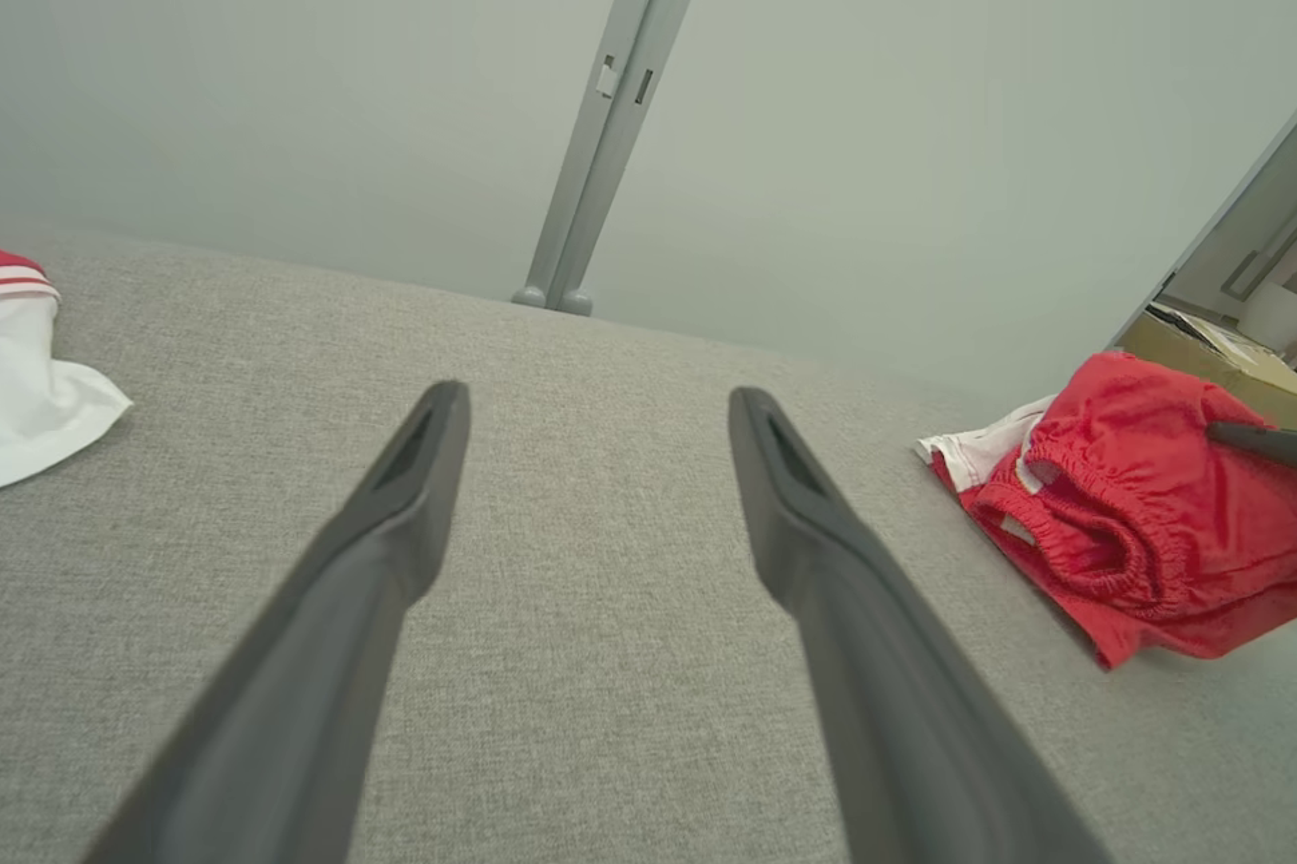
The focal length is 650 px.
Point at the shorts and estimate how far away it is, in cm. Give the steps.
Position in the image: (1141, 526)
Edges: (1053, 601), (1260, 417)
Apparent span = √((1260 - 1053)² + (601 - 417)²) = 277 px
Actual span ≈ 14.0 cm
Depth = focal length · actual span / apparent span = 650 · 14.0 / 277 = 32.9 cm
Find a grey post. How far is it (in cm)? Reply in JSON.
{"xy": [591, 114], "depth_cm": 61.0}
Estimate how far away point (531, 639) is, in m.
0.205
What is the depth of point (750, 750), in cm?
20.0
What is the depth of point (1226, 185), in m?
0.790
